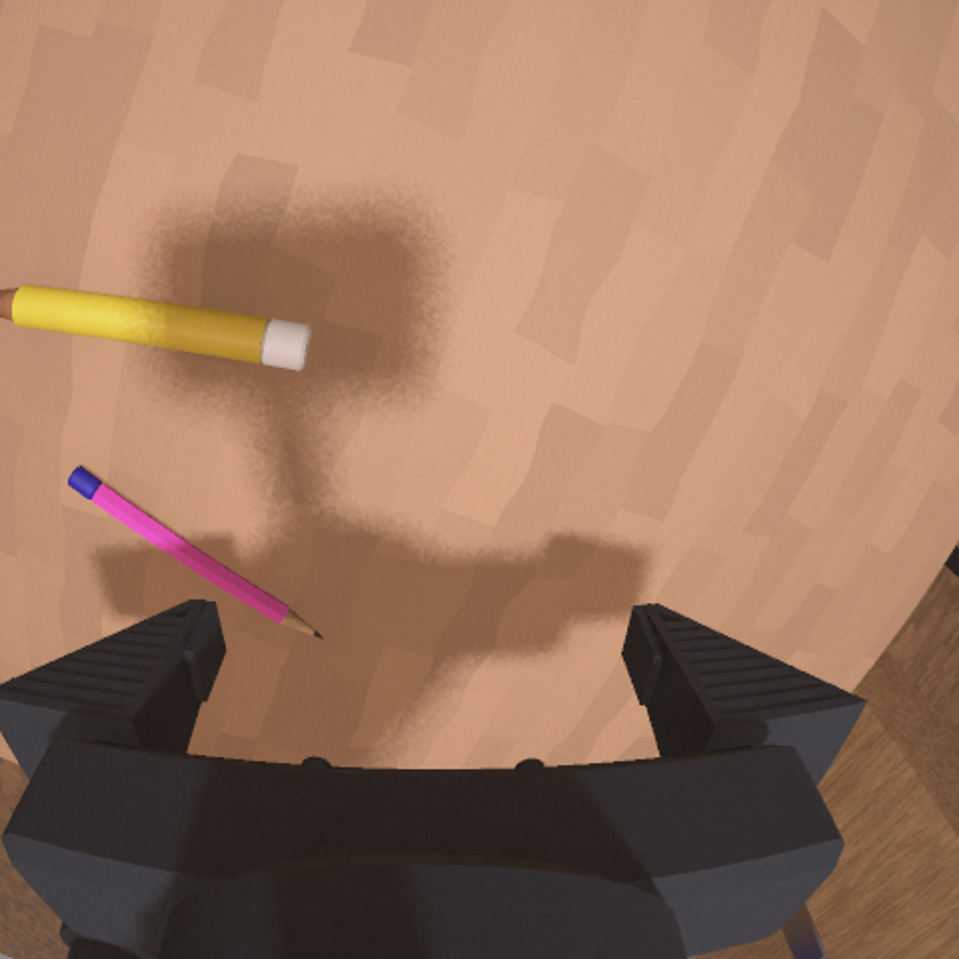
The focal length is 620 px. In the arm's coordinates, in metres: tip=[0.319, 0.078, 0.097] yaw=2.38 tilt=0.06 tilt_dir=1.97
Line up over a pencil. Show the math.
Pencil: pixel (184, 550)
Spot straight below the gripper: (413, 502)
Gap right in the picture ≈ -0.077 m
Gap up in the picture ≈ -0.014 m
Picture right, in the arm's axes = (cos(yaw), sin(yaw)) = (cos(2.38), sin(2.38)) = (-0.724, 0.690)
Picture up, in the arm's axes = (-sin(yaw), cos(yaw)) = (-0.690, -0.724)
Move = gap right × picture right + gap up × picture up = -0.077 × (-0.724, 0.690) + (-0.014) × (-0.690, -0.724) = (0.065, -0.043) m
Target = tip + move = (0.319, 0.078) + (0.065, -0.043) = (0.384, 0.035) m
Distance to move = √(0.065² + (-0.043)²) = 0.078 m
Lined up before moving (within 0.02 m)? 0.078 ≥ 0.02, so no
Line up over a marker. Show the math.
Marker: pixel (148, 322)
Spot straight below the gripper: (413, 502)
Gap right in the picture ≈ -0.073 m
Gap up in the picture ≈ 0.064 m
Picture right, in the arm's axes = (cos(yaw), sin(yaw)) = (cos(2.38), sin(2.38)) = (-0.724, 0.690)
Picture up, in the arm's axes = (-sin(yaw), cos(yaw)) = (-0.690, -0.724)
Move = gap right × picture right + gap up × picture up = -0.073 × (-0.724, 0.690) + 0.064 × (-0.690, -0.724) = (0.009, -0.097) m
Target = tip + move = (0.319, 0.078) + (0.009, -0.097) = (0.328, -0.019) m
Distance to move = √(0.009² + (-0.097)²) = 0.097 m
Lined up before moving (within 0.02 m)? 0.097 ≥ 0.02, so no
